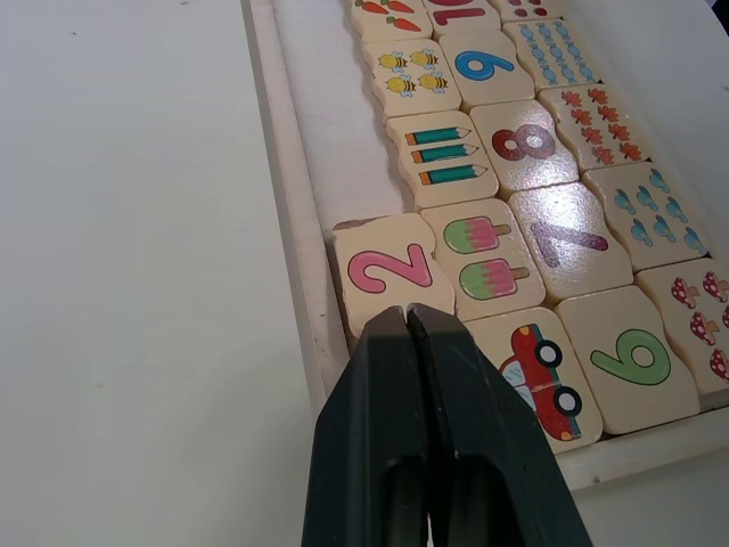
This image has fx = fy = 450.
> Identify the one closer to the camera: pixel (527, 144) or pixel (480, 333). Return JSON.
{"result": "pixel (480, 333)"}
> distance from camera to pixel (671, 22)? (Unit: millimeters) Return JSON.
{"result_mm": 189}
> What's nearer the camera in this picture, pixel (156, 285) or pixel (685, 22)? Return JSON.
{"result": "pixel (156, 285)"}
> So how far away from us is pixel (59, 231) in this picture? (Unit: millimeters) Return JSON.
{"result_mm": 124}
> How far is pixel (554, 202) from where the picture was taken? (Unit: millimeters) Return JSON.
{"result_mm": 136}
